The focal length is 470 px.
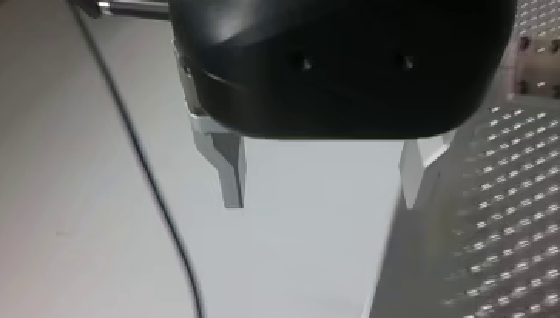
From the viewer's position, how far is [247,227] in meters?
0.381

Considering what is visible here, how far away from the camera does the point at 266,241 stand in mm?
369

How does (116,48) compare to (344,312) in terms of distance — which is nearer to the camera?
(344,312)

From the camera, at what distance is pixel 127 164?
46.7cm

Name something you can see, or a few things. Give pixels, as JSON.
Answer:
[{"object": "black cord", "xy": [170, 226]}]

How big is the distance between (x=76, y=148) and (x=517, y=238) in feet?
1.381

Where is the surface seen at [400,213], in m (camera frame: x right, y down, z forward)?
(0.096, 0.044, 0.372)

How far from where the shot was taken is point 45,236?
0.413 m

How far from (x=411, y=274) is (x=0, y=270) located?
33.2 cm

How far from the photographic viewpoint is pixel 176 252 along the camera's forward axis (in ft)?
1.254

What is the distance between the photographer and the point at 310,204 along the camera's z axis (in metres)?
0.391

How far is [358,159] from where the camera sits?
42.3cm

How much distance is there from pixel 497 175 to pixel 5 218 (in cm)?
43.7

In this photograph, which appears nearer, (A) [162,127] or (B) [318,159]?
(B) [318,159]

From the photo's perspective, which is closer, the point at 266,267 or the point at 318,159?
the point at 266,267

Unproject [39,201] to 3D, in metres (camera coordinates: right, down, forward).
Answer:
(-0.226, 0.040, 0.445)

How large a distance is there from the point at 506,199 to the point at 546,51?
0.214m

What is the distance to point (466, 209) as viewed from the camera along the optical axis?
368 millimetres
